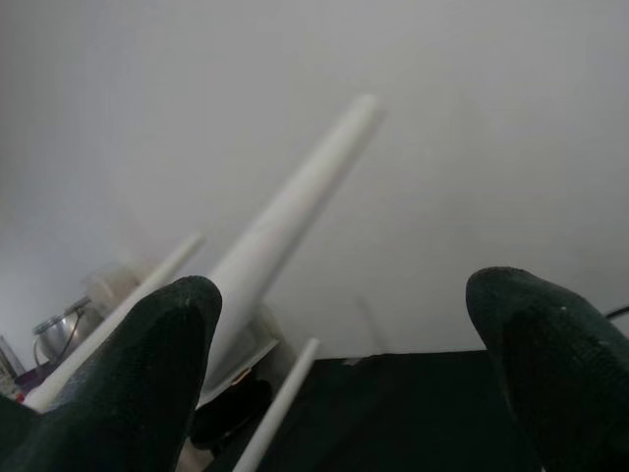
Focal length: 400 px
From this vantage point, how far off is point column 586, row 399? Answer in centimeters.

Roughly 6.3 cm.

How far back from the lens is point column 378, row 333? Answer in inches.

Roughly 34.0 in.

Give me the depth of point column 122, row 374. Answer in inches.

Roughly 2.5 in.

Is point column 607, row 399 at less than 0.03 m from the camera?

No.

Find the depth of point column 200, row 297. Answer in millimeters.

Roughly 88 mm.

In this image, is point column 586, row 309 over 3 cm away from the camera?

Yes.

